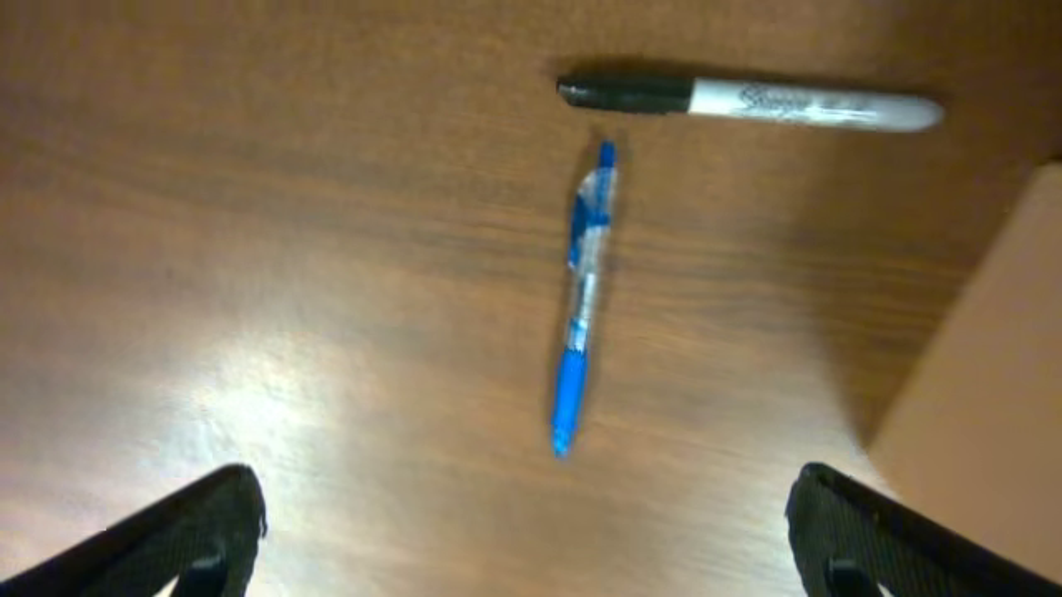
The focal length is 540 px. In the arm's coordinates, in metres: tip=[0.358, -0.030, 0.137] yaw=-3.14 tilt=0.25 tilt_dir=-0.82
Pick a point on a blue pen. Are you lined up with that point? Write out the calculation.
Blue pen: pixel (578, 332)
Where the gripper would land: (587, 288)
Offset right in the image: about -0.003 m
Offset up in the image: about -0.020 m
Image right, in the arm's axes = (cos(yaw), sin(yaw)) = (cos(-3.14), sin(-3.14)) = (-1.000, -0.002)
Image up, in the arm's axes = (-sin(yaw), cos(yaw)) = (0.002, -1.000)
Move = offset right * image right + offset up * image up = -0.003 * (-1.000, -0.002) + (-0.020) * (0.002, -1.000) = (0.003, 0.020) m
New position = tip + move = (0.358, -0.030) + (0.003, 0.020) = (0.361, -0.010) m
Length of the move = sqrt(0.003^2 + 0.020^2) = 0.02022 m
Lined up (within 0.02 m)? 0.02022 >= 0.02, so no
